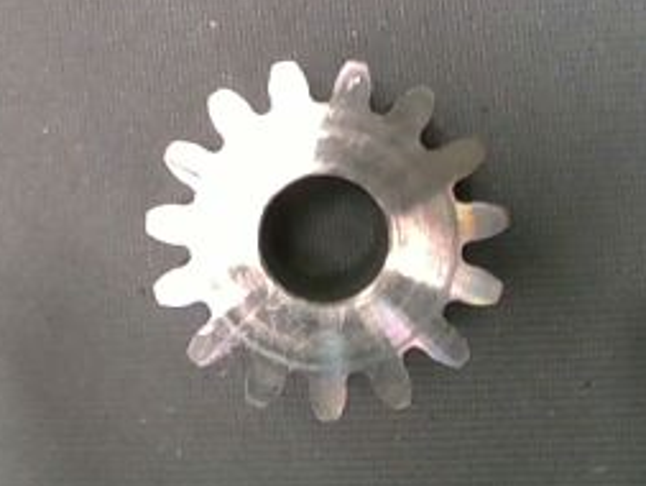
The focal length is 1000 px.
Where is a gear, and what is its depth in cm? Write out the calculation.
Pixel: (292, 333)
Endpoints: (326, 103), (326, 420)
Size in pixels = 420 - 103 = 317 px
Actual size ≈ 3.6 cm
Depth = focal length · actual size / size in pixels = 1000 · 3.6 / 317 = 11.4 cm
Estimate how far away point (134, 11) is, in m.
0.141
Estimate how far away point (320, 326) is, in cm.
11.3
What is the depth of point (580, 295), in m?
0.133
